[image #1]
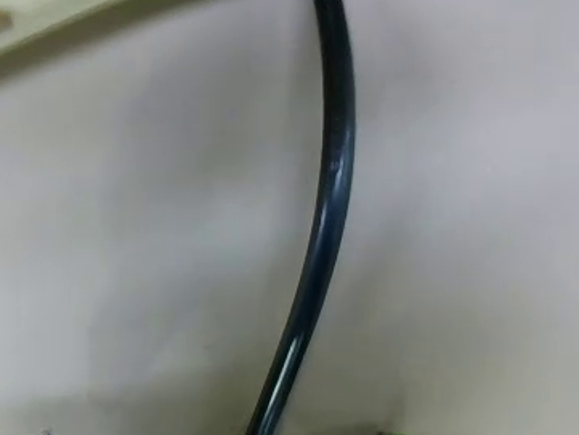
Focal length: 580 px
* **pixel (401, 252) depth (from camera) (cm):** 14.0
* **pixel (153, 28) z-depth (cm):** 13.6
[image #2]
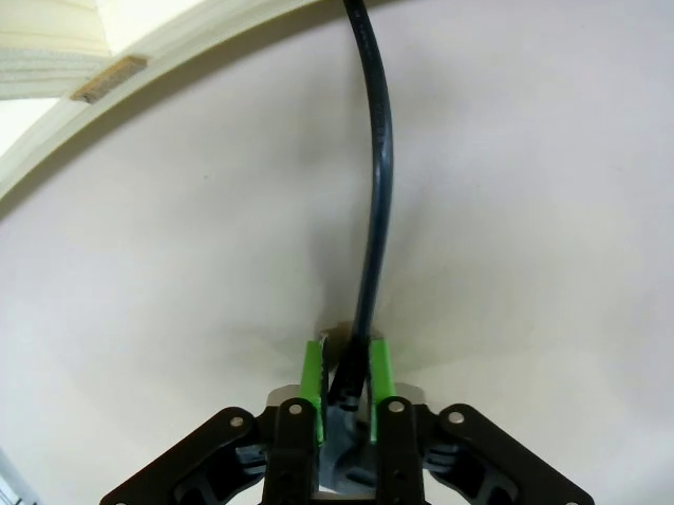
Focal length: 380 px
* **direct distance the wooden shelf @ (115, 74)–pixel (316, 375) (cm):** 10.5
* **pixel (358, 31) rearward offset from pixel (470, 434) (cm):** 3.0
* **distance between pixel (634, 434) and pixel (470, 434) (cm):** 17.0
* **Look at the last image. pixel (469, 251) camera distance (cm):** 14.1
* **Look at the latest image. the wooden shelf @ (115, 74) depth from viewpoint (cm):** 7.6
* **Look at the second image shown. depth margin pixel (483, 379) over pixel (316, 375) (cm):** 3.8
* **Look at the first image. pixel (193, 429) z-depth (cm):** 15.0
